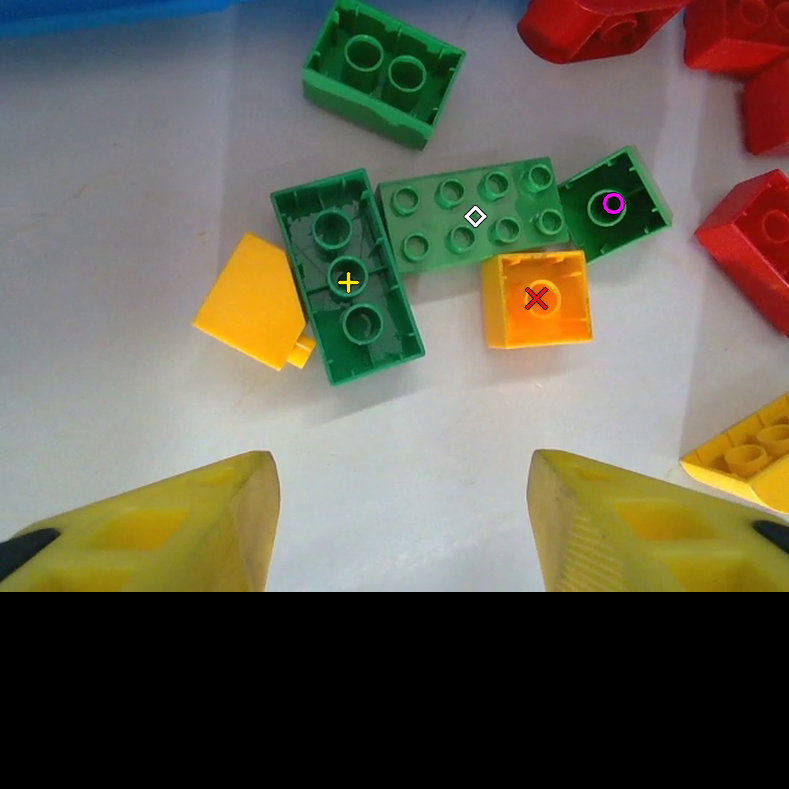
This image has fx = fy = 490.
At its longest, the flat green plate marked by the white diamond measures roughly 63 millimeters.
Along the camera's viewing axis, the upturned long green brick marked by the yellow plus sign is 158 millimeters out.
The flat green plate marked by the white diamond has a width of 32 millimeters.
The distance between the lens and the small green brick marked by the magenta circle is 176 millimeters.
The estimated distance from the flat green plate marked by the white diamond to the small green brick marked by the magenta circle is 55 millimeters.
